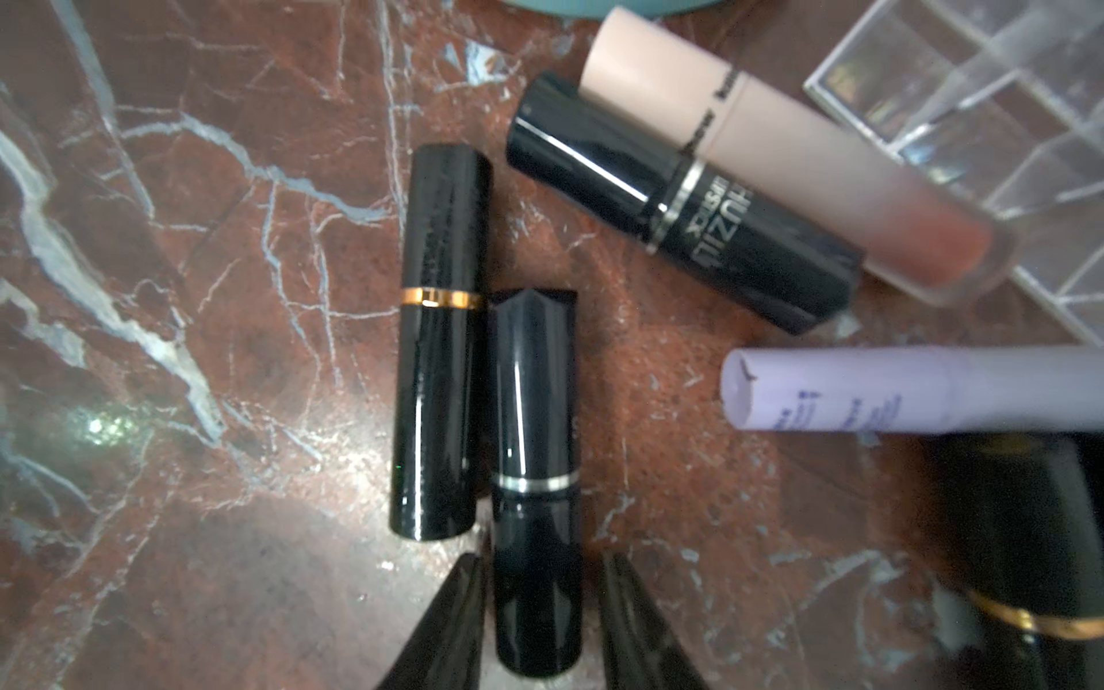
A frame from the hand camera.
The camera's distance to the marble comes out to four inches.
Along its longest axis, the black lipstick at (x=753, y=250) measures three inches.
